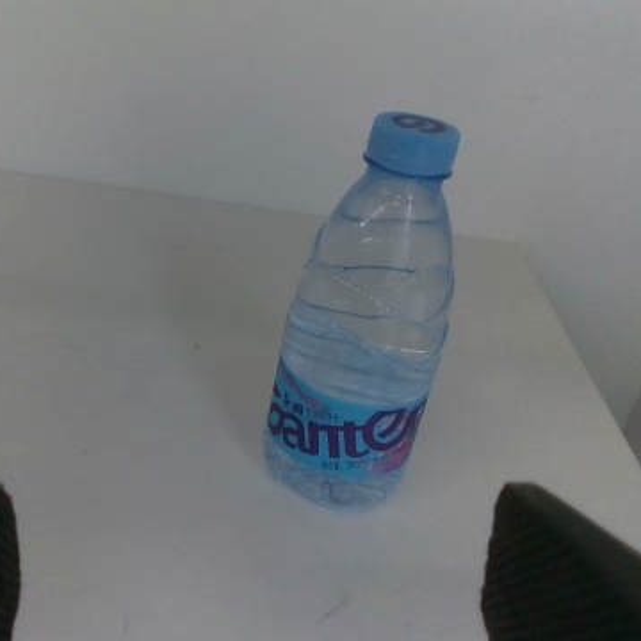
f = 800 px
> would 8.5 centimeters of forward travel leave the gripper short of the bottle
yes
> how much left or right till im lined up with the bottle
Measure in cm.
Around 5.1 centimeters to the right.
